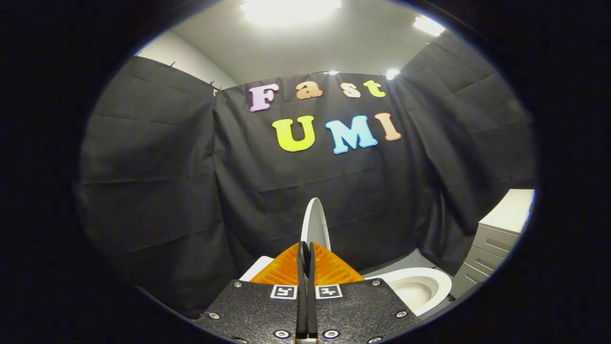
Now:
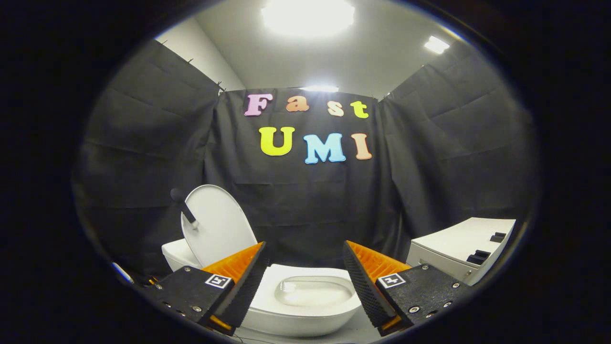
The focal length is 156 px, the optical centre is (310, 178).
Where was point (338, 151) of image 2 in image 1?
[367, 134]
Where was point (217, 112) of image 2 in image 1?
[218, 113]
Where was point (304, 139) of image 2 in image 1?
[326, 127]
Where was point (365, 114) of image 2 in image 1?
[382, 93]
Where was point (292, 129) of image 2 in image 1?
[310, 117]
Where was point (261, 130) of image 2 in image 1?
[275, 124]
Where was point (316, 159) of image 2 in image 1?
[345, 147]
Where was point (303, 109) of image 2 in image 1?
[317, 94]
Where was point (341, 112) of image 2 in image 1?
[357, 94]
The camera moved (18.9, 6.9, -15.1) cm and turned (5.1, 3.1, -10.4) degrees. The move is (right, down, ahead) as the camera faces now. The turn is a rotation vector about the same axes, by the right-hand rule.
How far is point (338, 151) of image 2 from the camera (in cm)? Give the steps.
Same point in image 1: (367, 134)
Lens distortion: too large to triangulate
Depth by eye ≈ 136.4 cm
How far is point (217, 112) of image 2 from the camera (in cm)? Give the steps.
Same point in image 1: (218, 113)
Lens distortion: too large to triangulate
Depth by eye ≈ 121.4 cm
